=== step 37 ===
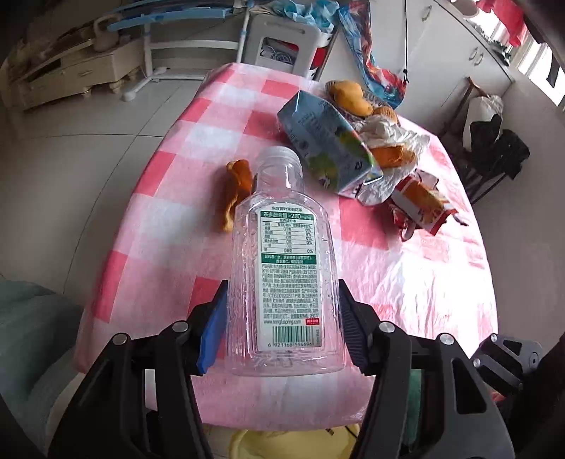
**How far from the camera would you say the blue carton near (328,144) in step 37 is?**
Approx. 20.2 centimeters.

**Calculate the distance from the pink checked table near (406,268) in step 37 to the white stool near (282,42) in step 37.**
Approx. 114.2 centimeters.

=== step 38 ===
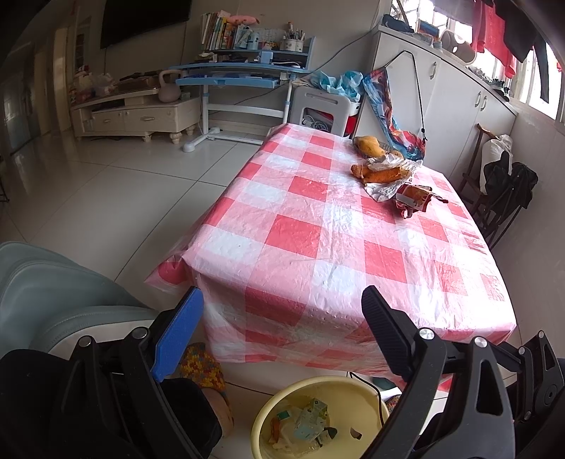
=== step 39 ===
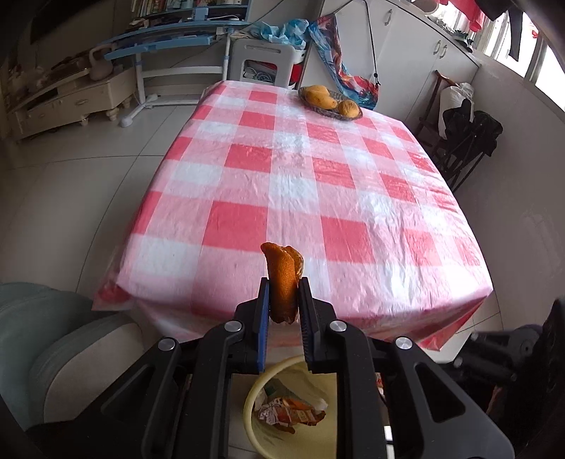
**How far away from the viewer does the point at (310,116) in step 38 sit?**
Approx. 122.4 centimeters.

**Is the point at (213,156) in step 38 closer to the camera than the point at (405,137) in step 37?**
No.

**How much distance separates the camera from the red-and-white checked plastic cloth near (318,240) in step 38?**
Approx. 24.8 centimeters.

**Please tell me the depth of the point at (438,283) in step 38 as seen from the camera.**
Approx. 22.2 centimeters.

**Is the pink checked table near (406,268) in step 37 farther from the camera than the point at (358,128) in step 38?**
No.

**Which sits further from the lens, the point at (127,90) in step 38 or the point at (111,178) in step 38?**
The point at (127,90) in step 38.

